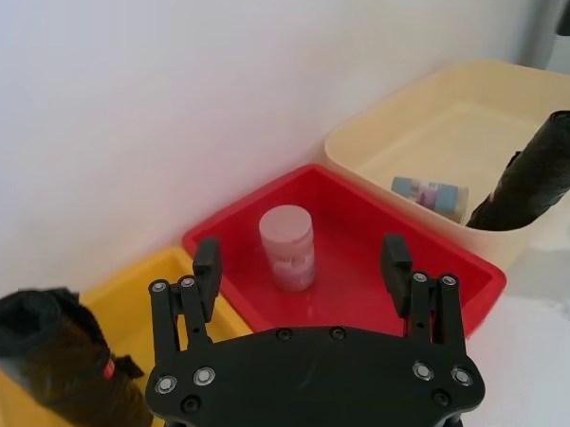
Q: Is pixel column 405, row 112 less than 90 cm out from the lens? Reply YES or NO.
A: YES.
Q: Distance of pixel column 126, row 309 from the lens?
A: 33.8 cm.
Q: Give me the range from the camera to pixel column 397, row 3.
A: 46.9 cm.
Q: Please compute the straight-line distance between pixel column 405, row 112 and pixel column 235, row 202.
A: 30.4 cm.
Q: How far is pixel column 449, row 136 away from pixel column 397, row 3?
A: 21.0 cm.
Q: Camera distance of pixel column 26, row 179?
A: 26.7 cm.
